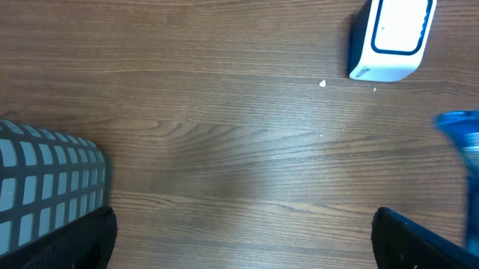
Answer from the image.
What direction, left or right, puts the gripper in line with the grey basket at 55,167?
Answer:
left
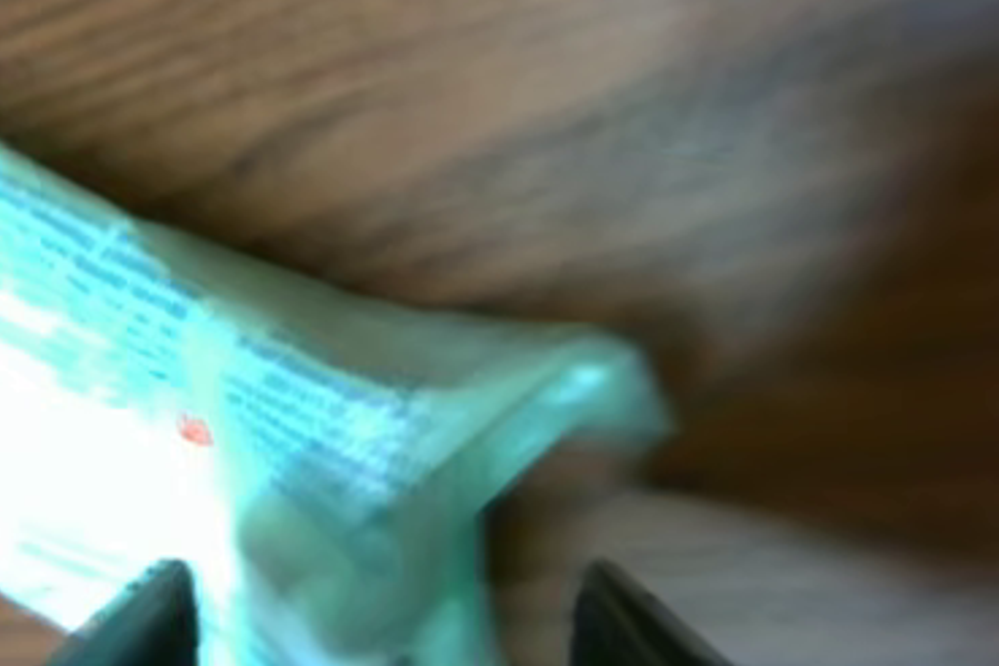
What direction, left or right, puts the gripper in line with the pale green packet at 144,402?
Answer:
left
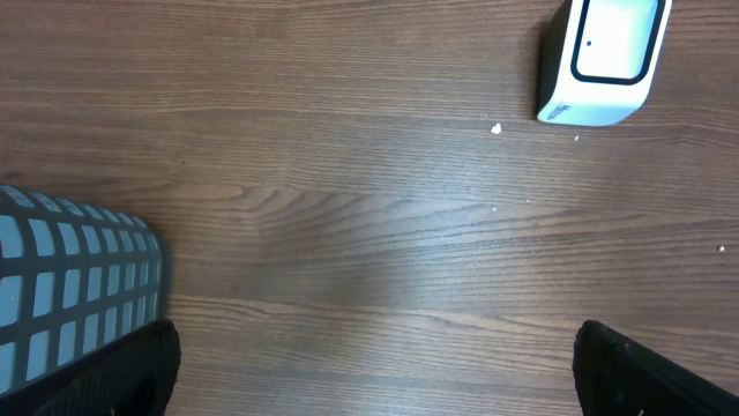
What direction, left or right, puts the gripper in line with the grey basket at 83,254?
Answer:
left
